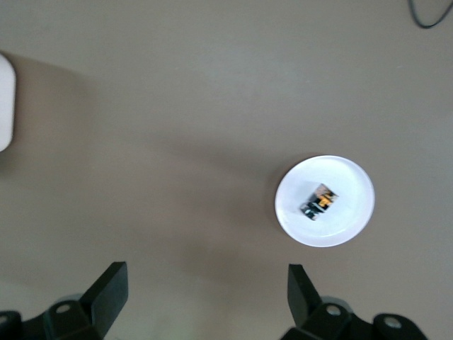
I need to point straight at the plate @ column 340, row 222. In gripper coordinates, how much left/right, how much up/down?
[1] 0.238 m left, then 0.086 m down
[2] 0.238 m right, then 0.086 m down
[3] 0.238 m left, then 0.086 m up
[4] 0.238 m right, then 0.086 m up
[2] 0.238 m right, then 0.086 m down
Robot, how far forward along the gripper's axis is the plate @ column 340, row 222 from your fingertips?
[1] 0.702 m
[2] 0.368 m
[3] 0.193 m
[2] 0.368 m
